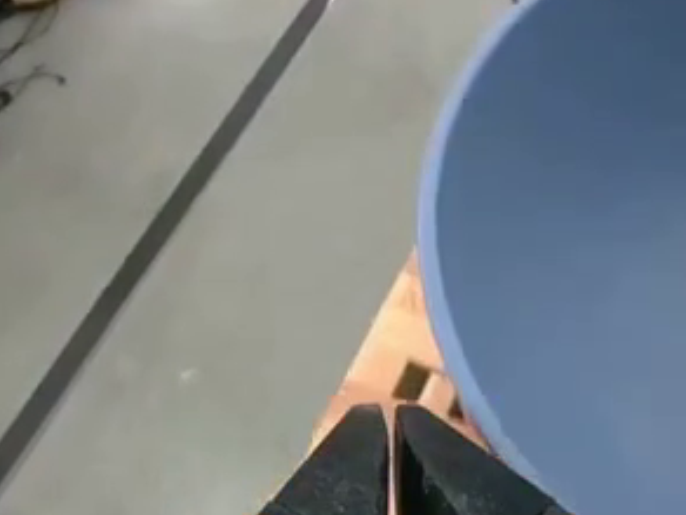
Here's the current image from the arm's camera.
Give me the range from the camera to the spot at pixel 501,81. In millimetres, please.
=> Looks like 147 mm.
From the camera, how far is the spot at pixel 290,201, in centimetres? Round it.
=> 163 cm, roughly.
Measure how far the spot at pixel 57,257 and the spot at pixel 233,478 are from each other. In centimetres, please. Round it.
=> The distance is about 76 cm.
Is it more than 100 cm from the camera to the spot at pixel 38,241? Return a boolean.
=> True
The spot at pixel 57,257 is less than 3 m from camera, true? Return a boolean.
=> True
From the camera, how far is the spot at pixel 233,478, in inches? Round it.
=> That's 52 in.
